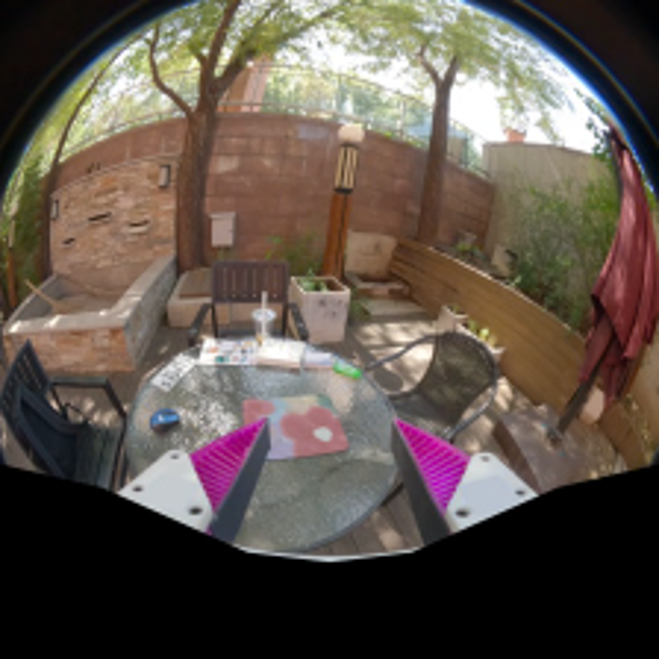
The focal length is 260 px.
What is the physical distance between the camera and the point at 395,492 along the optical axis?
94.9 cm

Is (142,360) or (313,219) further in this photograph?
(313,219)

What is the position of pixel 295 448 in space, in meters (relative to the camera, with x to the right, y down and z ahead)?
(-0.083, 0.289, 0.571)

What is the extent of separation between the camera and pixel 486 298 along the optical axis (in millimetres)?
2409

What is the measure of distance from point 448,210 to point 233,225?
3.694 metres

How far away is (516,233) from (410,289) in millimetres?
2659

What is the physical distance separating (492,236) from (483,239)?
282 mm

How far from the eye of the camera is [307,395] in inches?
29.25

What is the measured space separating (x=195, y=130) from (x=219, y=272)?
2.350 metres

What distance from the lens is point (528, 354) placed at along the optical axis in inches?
76.65

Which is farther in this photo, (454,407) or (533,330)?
(533,330)

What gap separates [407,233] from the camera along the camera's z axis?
4.052 m

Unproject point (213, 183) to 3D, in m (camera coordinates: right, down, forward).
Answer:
(-1.551, -1.924, 2.763)

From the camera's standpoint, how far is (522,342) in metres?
2.013

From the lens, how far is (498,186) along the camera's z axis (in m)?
3.783

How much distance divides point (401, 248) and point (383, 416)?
353.6cm

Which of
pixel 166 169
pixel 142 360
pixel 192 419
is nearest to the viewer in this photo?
pixel 192 419

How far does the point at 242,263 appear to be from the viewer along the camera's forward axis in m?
1.418

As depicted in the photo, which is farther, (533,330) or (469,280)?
(469,280)

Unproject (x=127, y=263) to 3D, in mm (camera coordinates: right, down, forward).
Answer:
(-2767, -895, 2605)

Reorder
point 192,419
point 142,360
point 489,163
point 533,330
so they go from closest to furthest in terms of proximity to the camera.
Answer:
1. point 192,419
2. point 142,360
3. point 533,330
4. point 489,163

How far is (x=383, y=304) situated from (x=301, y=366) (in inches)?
106.98

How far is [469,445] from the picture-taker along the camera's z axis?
4.760ft
